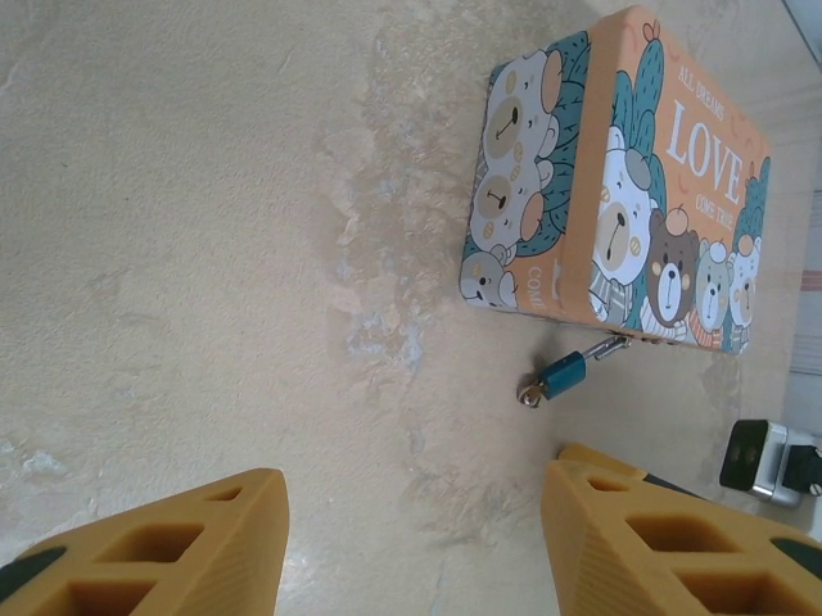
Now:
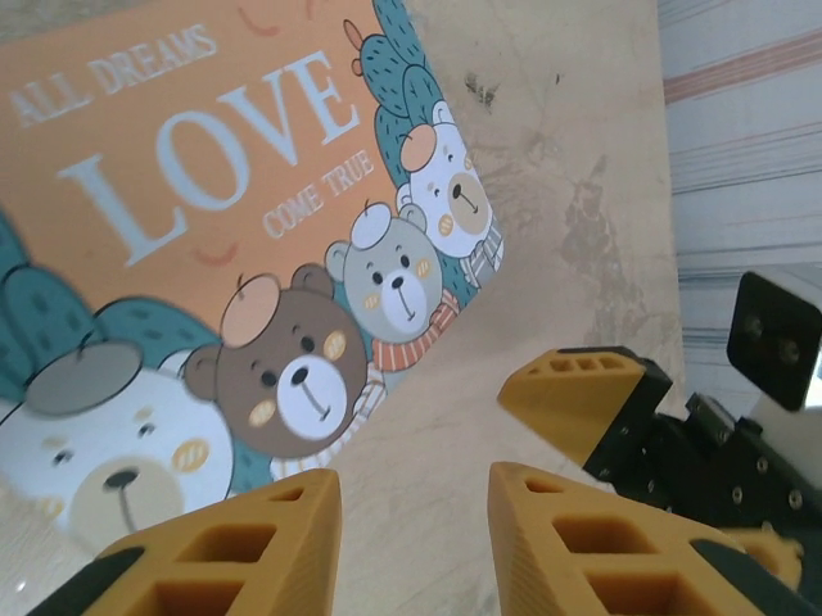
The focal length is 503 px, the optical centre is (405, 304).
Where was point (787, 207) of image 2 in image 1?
out of view
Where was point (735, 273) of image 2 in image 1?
out of view
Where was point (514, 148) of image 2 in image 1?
hidden
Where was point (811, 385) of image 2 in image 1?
out of view
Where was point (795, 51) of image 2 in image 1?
out of view
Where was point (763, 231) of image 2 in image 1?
out of view
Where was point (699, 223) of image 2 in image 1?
[805, 406]
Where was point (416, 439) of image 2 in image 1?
hidden
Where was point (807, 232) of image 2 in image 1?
out of view
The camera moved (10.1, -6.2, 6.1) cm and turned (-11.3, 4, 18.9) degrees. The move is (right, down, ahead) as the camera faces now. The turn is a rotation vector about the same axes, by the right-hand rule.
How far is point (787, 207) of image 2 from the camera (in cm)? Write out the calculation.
In image 1: out of view, so can't triangulate
Depth by eye ≈ 52.6 cm
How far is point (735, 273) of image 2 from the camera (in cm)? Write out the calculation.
In image 1: out of view, so can't triangulate
Depth by eye ≈ 57.2 cm
